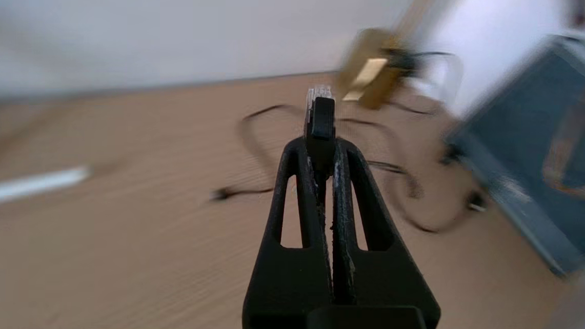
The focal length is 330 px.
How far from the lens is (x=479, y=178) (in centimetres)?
64.5

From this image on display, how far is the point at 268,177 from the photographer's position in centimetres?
48.1

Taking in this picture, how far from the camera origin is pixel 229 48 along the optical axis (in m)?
0.513

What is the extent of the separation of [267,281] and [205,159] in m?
0.400

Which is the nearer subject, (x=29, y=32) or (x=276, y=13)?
(x=29, y=32)

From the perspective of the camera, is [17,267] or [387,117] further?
[387,117]

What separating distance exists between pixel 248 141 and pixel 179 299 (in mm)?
246

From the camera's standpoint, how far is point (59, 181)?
357mm

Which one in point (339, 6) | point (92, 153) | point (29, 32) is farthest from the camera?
point (339, 6)

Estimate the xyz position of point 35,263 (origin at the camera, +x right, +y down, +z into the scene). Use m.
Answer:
(-0.240, 0.092, 0.310)

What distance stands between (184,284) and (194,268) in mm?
19

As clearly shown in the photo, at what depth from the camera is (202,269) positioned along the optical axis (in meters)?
0.366

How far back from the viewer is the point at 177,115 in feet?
1.590

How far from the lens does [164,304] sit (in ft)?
1.089

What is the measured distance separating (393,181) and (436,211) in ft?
0.293

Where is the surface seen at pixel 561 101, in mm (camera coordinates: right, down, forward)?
(413, -97, 512)

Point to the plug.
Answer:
(319,109)

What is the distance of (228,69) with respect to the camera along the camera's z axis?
21.45 inches
